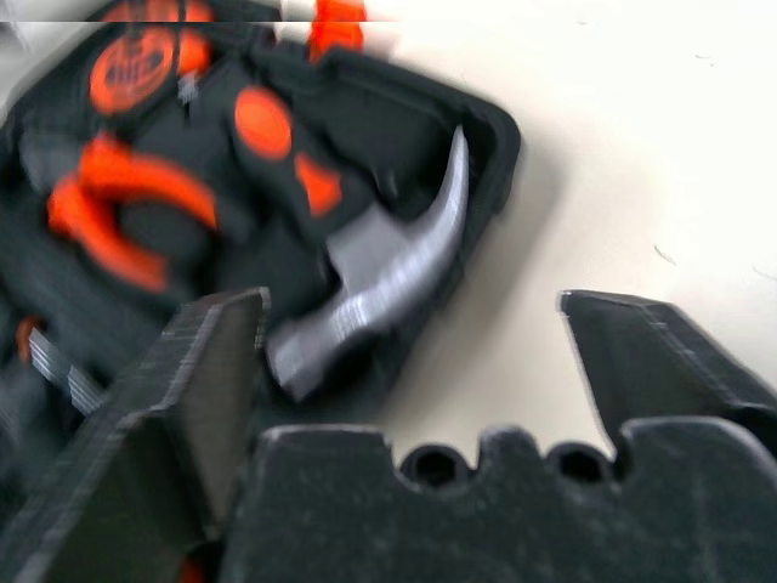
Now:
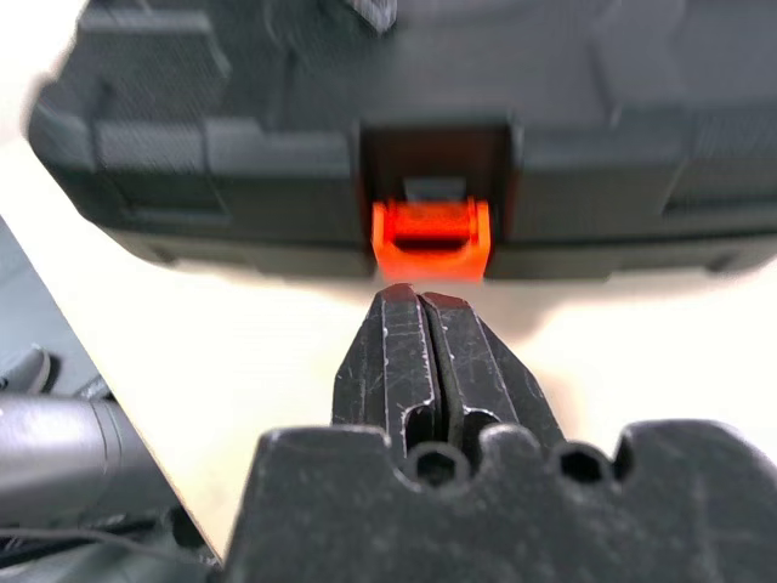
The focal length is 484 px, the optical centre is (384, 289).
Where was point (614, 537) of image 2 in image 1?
on the gripper
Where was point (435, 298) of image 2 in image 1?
moved
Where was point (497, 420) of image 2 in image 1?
on the gripper
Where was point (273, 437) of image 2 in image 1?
on the gripper
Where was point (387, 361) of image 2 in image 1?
moved
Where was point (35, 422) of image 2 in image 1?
out of view
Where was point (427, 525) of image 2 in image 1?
on the gripper
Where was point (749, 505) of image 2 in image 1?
on the gripper
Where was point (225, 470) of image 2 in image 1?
out of view
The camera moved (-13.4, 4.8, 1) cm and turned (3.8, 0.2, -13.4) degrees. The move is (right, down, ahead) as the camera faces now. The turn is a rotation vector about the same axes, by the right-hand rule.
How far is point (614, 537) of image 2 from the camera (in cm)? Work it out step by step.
Same point in image 1: it moves with the camera, so can't triangulate
Depth: about 4.2 cm
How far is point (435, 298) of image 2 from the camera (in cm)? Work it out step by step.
Same point in image 1: it moved, so can't triangulate
Depth: about 9.1 cm
